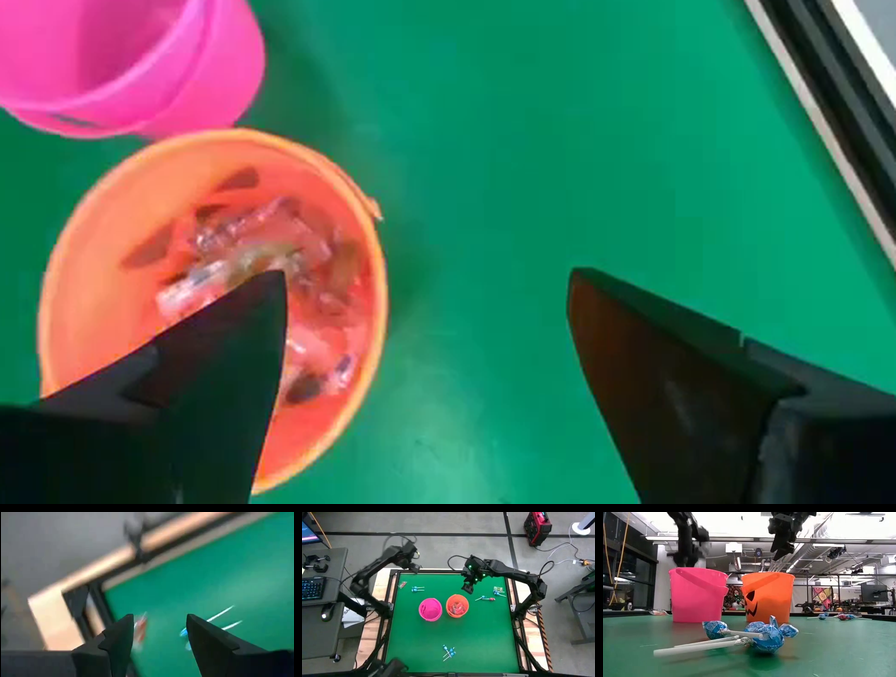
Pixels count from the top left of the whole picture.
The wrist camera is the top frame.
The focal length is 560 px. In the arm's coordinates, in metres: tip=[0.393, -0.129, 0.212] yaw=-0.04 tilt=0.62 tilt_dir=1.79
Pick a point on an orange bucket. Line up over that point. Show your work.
Orange bucket: pixel (109, 286)
Spot straight below the gripper: (466, 319)
Error right in the picture ≈ -0.165 m
Error up in the picture ≈ 0.012 m
Picture right, in the arm's axes = (cos(yaw), sin(yaw)) = (cos(-0.04), sin(-0.04)) = (0.999, -0.040)
Picture up, in the arm's axes = (-sin(yaw), cos(yaw)) = (0.040, 0.999)
Move = error right × picture right + error up × picture up = -0.165 × (0.999, -0.040) + 0.012 × (0.040, 0.999) = (-0.164, 0.019) m
Target = tip + move = (0.393, -0.129) + (-0.164, 0.019) = (0.229, -0.110) m
Distance to move = √((-0.164)² + 0.019²) = 0.165 m
Lined up to begin with (within 0.02 m)? 0.165 ≥ 0.02, so no
